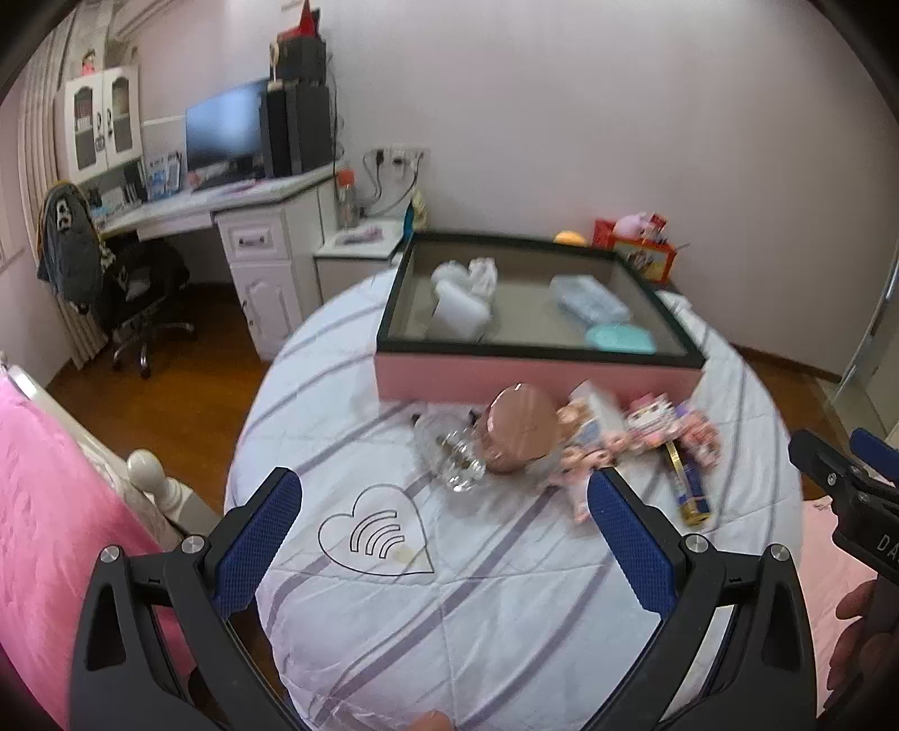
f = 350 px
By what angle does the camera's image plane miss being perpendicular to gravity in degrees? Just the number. 50
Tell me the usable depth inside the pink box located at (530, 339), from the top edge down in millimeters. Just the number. 51
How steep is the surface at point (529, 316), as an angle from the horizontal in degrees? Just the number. 1
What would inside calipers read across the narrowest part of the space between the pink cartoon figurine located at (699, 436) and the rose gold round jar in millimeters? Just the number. 117
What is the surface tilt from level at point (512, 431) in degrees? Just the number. 24
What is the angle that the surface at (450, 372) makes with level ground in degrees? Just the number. 89
